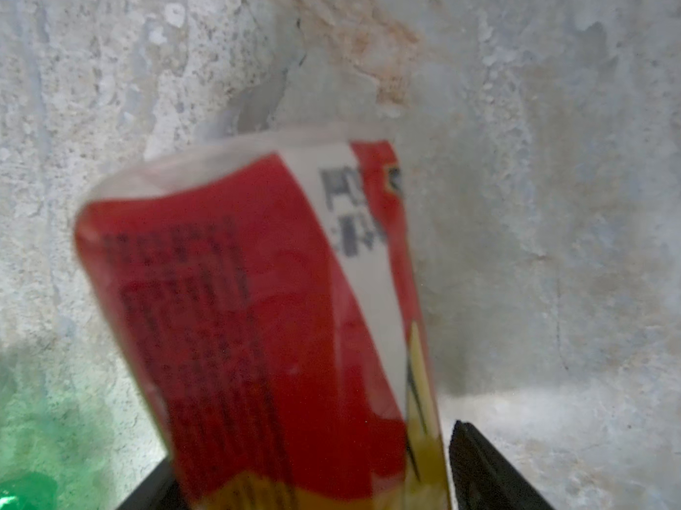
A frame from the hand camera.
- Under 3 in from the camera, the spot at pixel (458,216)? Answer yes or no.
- no
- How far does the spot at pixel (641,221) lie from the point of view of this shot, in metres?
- 0.096 m
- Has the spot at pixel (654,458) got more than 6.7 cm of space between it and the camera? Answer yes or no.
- yes
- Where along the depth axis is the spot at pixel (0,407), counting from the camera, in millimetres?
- 120 mm
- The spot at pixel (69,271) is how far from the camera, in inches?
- 4.2 in
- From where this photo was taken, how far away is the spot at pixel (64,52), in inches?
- 3.7 in
